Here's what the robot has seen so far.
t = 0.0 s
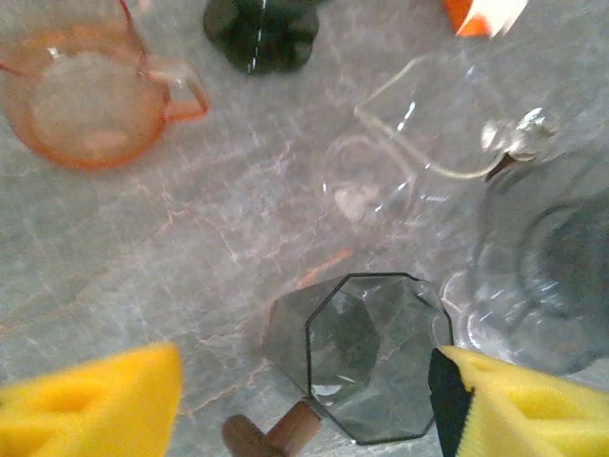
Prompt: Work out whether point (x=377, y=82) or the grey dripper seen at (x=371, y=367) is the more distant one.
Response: point (x=377, y=82)

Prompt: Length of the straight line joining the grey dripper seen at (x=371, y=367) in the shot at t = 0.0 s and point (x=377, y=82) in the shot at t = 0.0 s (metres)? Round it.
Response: roughly 0.26 meters

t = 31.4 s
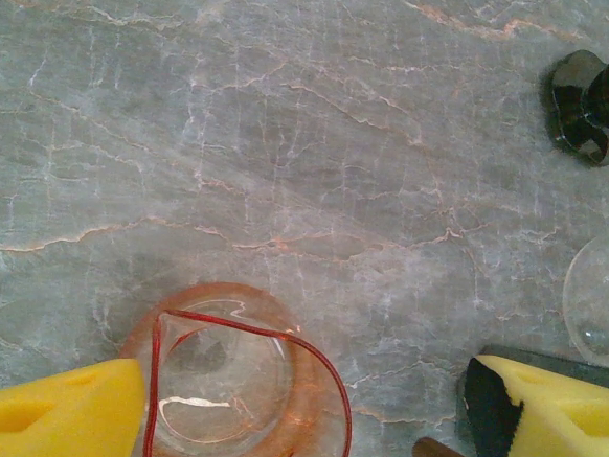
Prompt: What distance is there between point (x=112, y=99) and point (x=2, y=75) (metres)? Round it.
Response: roughly 0.05 meters

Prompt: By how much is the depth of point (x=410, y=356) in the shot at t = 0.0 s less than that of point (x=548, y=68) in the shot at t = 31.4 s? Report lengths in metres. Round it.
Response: 0.17 meters

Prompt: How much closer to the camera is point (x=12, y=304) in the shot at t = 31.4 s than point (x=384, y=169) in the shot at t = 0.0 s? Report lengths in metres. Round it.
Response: 0.12 meters

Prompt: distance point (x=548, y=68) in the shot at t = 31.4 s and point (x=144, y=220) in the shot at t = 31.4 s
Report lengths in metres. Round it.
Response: roughly 0.34 meters

